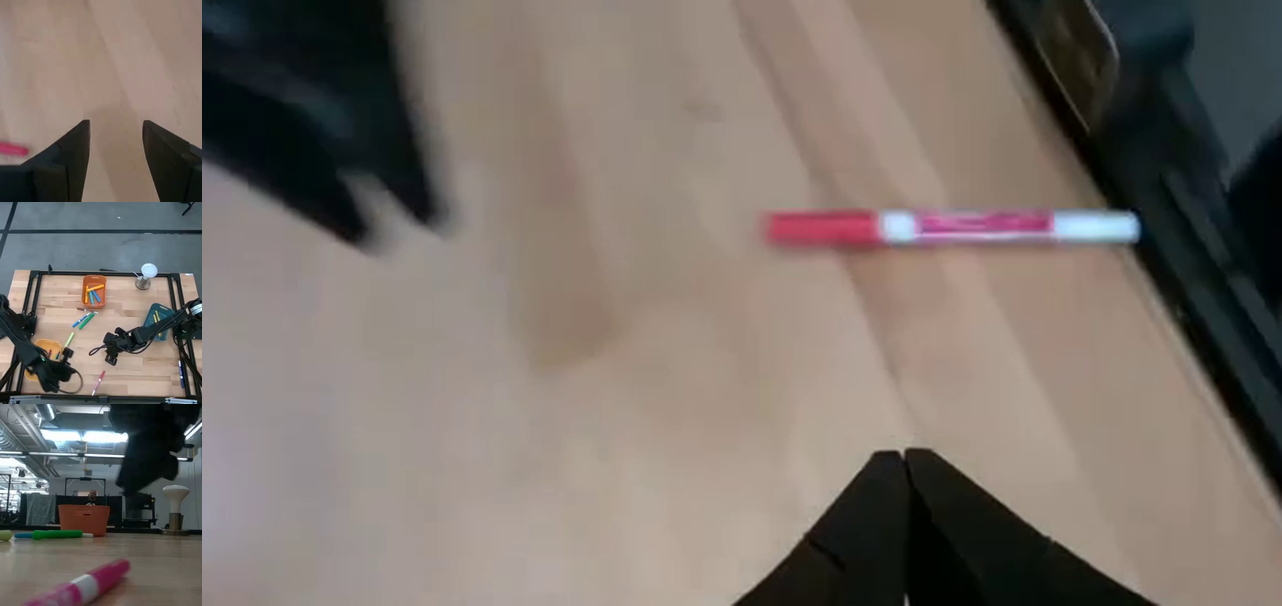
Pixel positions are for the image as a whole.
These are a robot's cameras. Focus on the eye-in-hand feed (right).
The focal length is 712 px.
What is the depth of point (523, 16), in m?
0.36
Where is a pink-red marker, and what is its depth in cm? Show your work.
Pixel: (952, 231)
Endpoints: (765, 228), (1140, 228)
Size in pixels = 1140 - 765 = 375 px
Physical size ≈ 14.1 cm
Distance = focal length · physical size / size in pixels = 712 · 14.1 / 375 = 26.8 cm
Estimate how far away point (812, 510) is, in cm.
25.1
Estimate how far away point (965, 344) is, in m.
0.26
